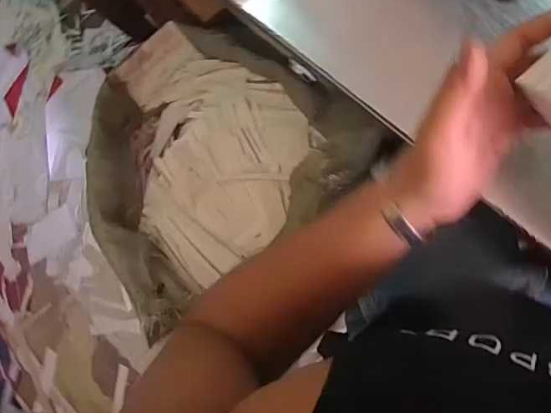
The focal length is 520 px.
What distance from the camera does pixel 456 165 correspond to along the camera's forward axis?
0.30 m

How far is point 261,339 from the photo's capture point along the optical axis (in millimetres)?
374

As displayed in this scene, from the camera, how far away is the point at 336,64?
89.8 cm

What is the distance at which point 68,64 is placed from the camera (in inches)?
57.28

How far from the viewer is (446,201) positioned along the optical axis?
32.6 cm

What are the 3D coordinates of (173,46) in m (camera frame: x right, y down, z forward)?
(-0.199, -0.284, 0.913)

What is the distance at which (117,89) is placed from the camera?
0.88 m

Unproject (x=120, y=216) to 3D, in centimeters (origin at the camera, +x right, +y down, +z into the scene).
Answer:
(-24.2, 2.0, 77.6)

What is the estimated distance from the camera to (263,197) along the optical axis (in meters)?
0.74

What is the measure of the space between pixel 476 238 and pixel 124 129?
2.029 feet

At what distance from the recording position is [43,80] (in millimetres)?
1485

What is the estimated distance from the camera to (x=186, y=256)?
0.79 m

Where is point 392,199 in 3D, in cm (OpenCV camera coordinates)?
(7.5, -0.4, 32.6)
